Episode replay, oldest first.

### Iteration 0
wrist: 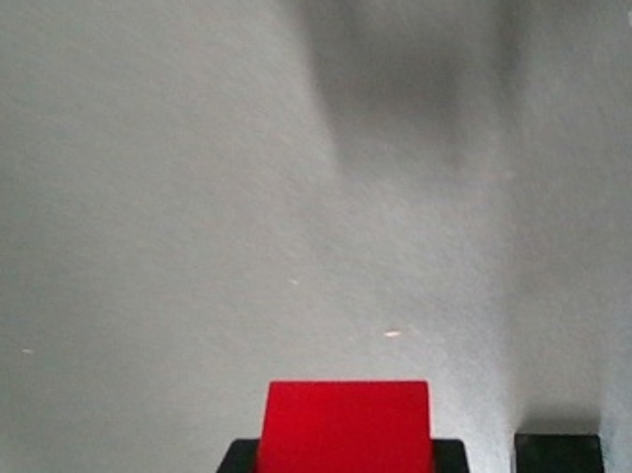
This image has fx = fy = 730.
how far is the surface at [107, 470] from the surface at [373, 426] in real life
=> 23.9 cm.
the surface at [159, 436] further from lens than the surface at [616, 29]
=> Yes.
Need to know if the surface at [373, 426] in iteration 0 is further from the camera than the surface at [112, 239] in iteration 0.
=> No.
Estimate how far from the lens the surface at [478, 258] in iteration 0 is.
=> 22.3 cm.

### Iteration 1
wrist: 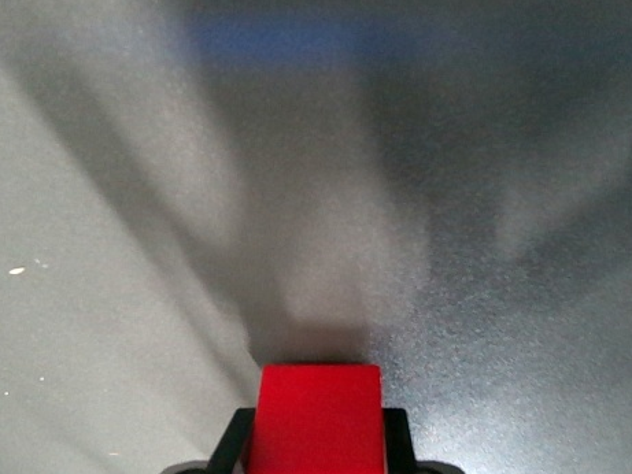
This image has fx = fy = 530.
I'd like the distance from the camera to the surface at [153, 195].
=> 11.8 cm.
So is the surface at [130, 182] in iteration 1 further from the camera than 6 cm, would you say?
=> Yes.
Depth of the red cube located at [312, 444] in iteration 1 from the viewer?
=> 13.6 cm.
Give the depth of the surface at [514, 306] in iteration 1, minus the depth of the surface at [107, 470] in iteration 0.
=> -21.9 cm.
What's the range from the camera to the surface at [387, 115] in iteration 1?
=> 9.9 cm.
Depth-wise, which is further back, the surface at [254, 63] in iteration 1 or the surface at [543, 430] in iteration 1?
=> The surface at [543, 430] in iteration 1.
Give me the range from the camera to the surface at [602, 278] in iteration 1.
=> 12.2 cm.
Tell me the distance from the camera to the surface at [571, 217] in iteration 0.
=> 20.6 cm.
